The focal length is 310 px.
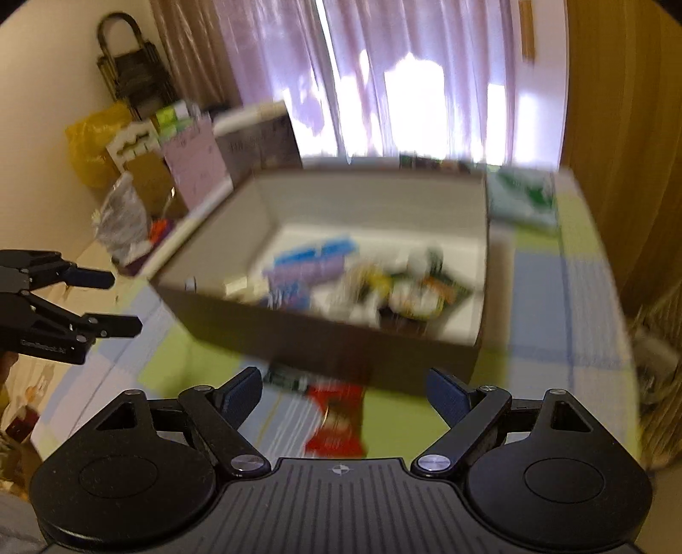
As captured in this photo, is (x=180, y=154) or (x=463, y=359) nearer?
(x=463, y=359)

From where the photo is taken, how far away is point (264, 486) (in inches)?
1.96

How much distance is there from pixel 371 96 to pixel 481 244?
1.244 metres

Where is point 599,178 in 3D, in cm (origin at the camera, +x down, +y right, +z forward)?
(-25.0, 55.9, 47.9)

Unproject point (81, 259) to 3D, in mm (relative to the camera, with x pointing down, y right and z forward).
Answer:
(-187, -1376, 1277)

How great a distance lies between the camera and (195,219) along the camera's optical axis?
2.055ft

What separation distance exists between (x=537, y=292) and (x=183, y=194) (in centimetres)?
128.4

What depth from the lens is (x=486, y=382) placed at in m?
0.285

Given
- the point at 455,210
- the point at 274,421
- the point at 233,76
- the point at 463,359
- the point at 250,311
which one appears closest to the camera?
the point at 463,359

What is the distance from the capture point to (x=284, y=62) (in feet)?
4.110

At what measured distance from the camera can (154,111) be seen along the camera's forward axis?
1.477 m

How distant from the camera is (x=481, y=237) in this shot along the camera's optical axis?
398 millimetres

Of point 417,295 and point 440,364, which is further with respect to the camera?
point 417,295

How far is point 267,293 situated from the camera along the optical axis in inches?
15.39

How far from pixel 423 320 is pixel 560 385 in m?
0.166

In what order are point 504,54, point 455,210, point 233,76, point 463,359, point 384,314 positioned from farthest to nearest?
1. point 233,76
2. point 504,54
3. point 455,210
4. point 384,314
5. point 463,359

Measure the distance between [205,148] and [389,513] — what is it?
1.547m

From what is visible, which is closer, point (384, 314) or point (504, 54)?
point (384, 314)

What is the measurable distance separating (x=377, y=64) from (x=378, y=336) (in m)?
1.426

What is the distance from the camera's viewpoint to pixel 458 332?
32.9cm

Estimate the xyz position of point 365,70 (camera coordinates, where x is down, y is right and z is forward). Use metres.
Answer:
(-1.035, 0.119, 1.200)

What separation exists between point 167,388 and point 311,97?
59.77 inches

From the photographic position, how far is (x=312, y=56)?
1189 mm
